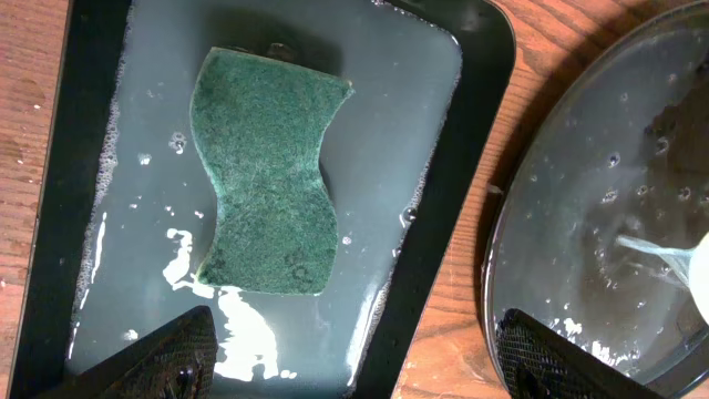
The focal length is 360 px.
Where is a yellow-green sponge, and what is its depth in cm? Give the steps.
Position in the image: (267, 103)
Opposite edges: (252, 291), (275, 61)
Size in the image = sqrt((275 - 252)**2 + (291 - 61)**2) = 231 px
Real size ~ 11.4 cm
Distance = focal length * real size / size in the image = 360 * 11.4 / 231 = 17.8 cm
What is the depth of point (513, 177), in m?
0.241
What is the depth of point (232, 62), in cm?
15.9
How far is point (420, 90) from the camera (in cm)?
21.3
